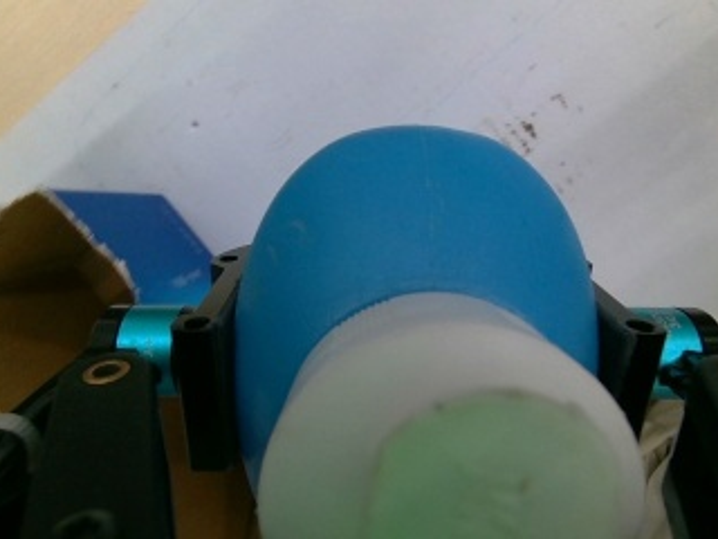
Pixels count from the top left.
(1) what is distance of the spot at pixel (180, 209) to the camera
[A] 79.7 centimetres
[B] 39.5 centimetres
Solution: [B] 39.5 centimetres
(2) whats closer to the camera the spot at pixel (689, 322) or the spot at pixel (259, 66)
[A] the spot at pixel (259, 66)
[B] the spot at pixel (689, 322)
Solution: [B] the spot at pixel (689, 322)
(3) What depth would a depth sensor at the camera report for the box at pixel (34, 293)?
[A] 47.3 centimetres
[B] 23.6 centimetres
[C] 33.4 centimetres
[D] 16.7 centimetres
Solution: [C] 33.4 centimetres
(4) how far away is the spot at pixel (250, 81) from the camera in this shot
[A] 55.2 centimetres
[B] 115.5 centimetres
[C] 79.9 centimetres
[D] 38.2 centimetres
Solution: [D] 38.2 centimetres
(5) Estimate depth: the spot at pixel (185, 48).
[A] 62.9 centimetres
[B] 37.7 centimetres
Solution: [B] 37.7 centimetres
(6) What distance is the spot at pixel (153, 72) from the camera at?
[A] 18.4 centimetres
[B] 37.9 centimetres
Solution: [B] 37.9 centimetres
